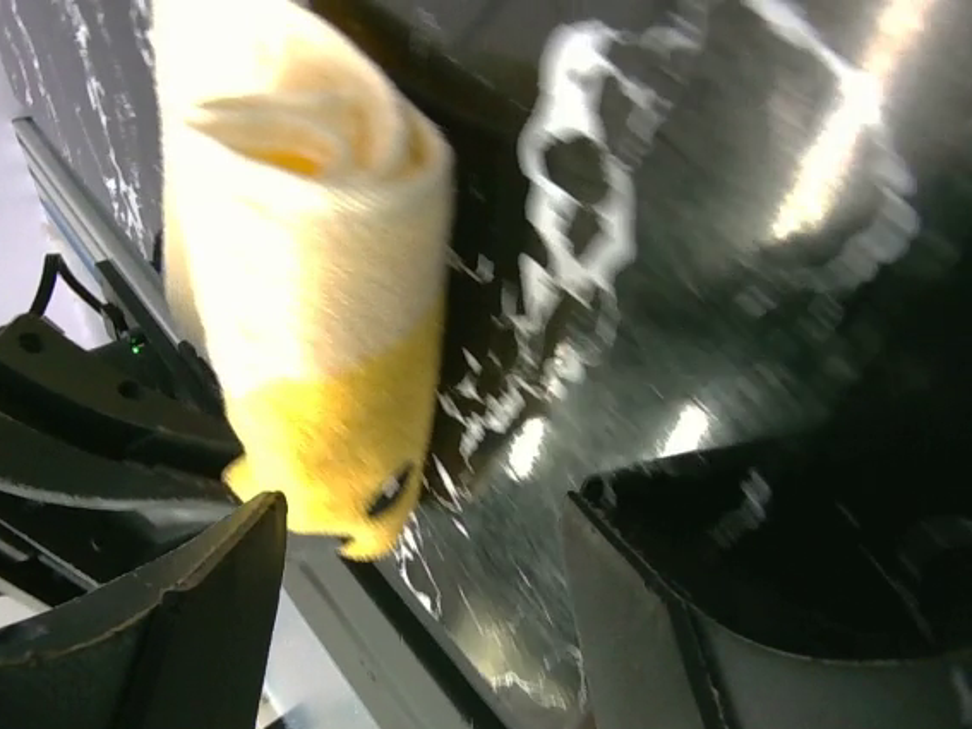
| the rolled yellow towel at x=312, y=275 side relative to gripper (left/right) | Left |
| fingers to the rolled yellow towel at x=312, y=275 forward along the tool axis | 0.9 inches |
